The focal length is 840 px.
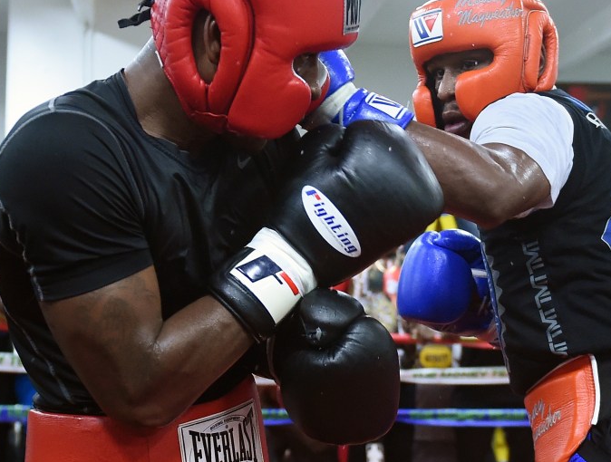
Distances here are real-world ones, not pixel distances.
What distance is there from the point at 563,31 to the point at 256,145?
584 centimetres

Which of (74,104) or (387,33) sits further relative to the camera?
(387,33)

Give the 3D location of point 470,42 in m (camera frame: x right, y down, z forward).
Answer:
(0.38, -0.43, 1.90)

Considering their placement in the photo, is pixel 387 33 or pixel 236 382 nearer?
pixel 236 382

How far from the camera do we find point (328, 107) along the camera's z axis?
147cm

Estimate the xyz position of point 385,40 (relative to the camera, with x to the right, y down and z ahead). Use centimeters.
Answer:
(37, -87, 380)

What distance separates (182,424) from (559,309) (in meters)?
0.78

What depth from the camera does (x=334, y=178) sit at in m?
1.15

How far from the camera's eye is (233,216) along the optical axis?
4.31ft

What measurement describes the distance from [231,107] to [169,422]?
440 mm

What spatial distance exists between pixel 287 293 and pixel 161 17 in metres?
0.44

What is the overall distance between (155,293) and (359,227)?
0.29 meters

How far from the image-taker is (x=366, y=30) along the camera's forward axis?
3675mm

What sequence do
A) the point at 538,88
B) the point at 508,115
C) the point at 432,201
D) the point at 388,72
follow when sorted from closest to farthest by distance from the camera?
the point at 432,201 → the point at 508,115 → the point at 538,88 → the point at 388,72

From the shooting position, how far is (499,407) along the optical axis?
13.0 feet

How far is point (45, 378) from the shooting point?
1274 millimetres

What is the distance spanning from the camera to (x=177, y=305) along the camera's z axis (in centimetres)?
126

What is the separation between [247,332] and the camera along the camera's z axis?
44.3 inches

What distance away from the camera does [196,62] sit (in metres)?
1.21

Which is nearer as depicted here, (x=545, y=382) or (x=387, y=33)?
(x=545, y=382)

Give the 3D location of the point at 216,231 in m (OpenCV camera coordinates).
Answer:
(-0.14, 0.00, 1.29)

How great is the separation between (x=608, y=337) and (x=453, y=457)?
245 cm

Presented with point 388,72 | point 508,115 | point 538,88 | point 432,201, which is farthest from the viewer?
point 388,72
